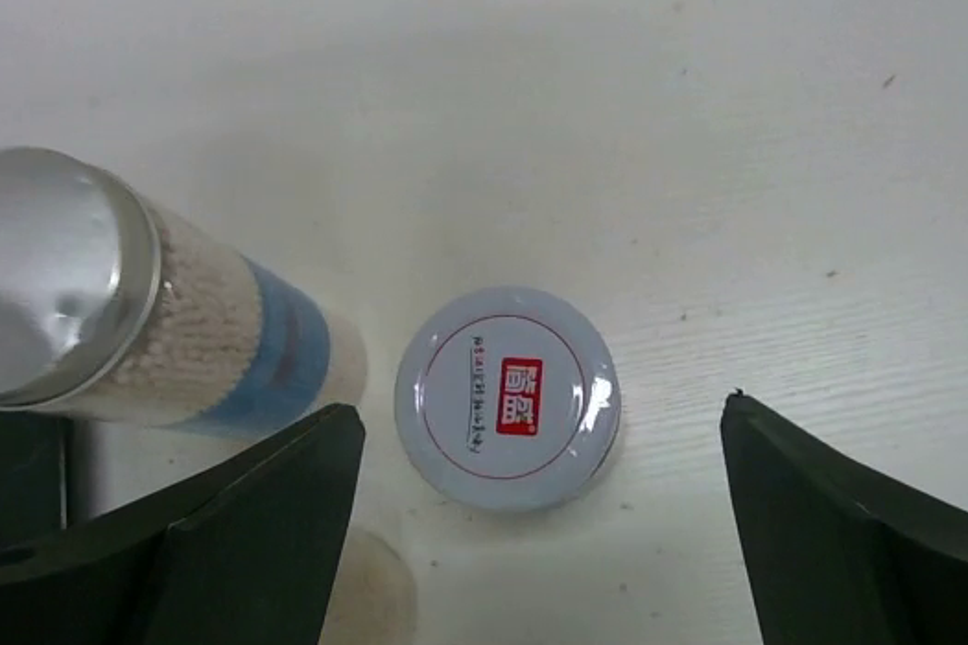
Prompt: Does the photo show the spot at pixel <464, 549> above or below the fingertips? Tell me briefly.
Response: In the photo, the spot at pixel <464, 549> is below the fingertips.

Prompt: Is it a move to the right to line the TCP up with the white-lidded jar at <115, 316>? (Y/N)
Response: N

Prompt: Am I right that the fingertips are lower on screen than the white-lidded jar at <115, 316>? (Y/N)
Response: Y.

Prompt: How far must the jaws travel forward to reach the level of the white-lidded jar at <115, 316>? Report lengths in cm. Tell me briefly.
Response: 2.3 centimetres or so.

